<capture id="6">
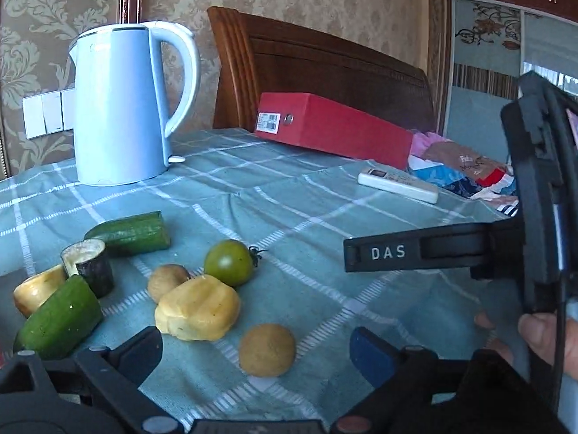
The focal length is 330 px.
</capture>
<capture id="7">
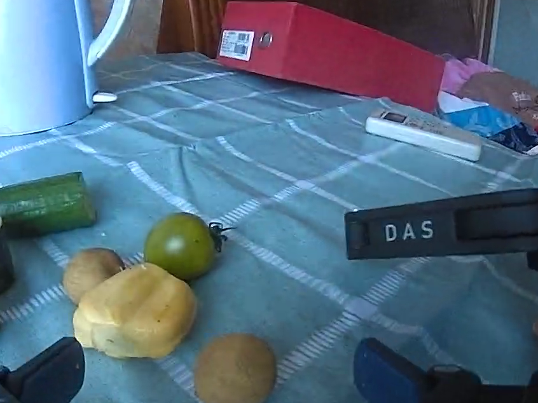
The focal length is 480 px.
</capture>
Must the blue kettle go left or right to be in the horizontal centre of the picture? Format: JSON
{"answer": "right"}
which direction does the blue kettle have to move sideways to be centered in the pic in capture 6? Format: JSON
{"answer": "right"}
